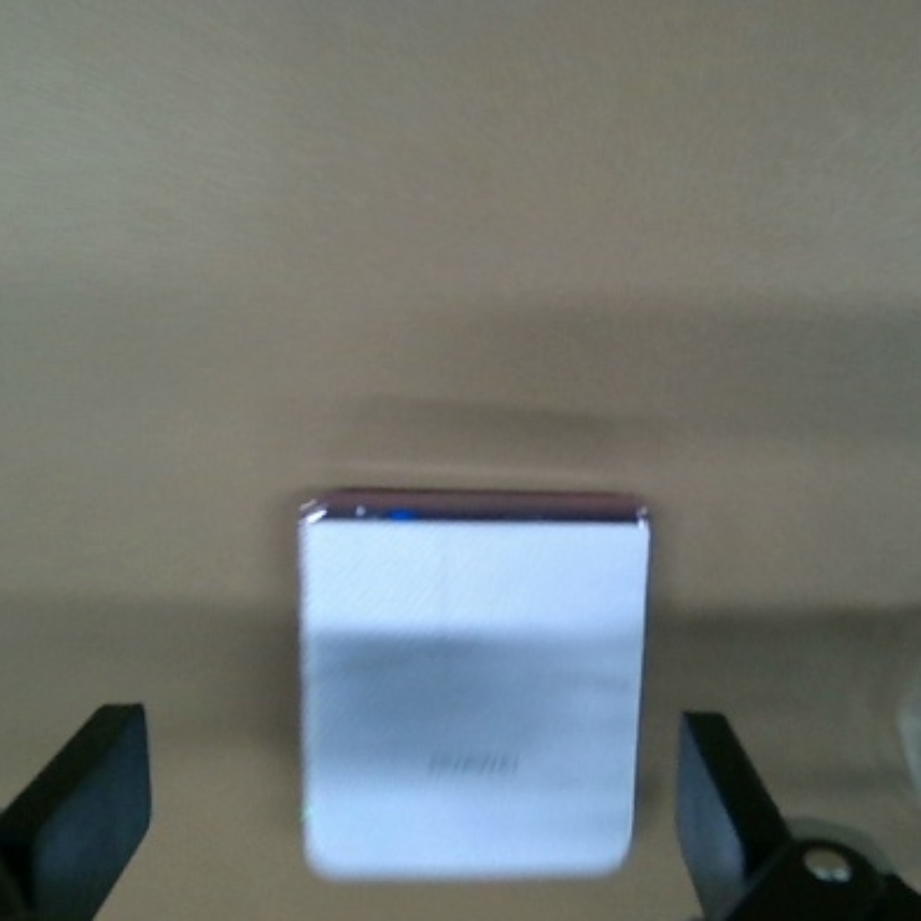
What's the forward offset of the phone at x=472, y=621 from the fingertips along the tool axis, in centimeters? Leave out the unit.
3.6

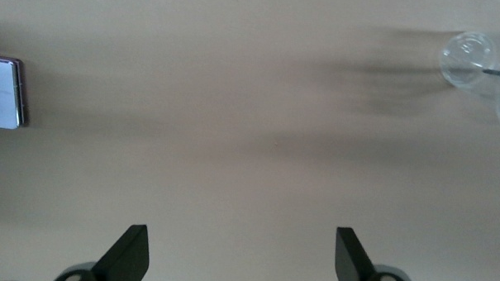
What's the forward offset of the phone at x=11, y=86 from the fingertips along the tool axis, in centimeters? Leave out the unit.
22.1

